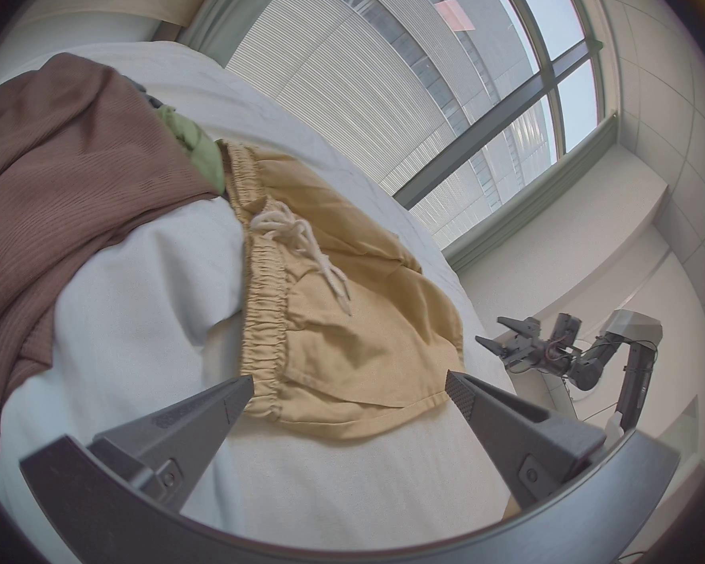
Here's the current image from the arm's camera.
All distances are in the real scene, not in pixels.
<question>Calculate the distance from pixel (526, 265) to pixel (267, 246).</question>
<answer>223.8 cm.</answer>
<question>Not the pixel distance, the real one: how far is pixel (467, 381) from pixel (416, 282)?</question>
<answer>24.2 cm.</answer>
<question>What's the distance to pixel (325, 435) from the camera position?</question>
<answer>13.4 cm.</answer>
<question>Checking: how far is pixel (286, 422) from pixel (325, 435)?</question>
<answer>3.8 cm.</answer>
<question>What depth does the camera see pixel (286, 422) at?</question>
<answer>11.5 cm.</answer>
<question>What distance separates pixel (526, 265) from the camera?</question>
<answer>160.0 cm.</answer>
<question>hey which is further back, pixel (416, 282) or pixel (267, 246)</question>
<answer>Pixel (416, 282).</answer>
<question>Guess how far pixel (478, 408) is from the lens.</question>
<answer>6.8 cm.</answer>
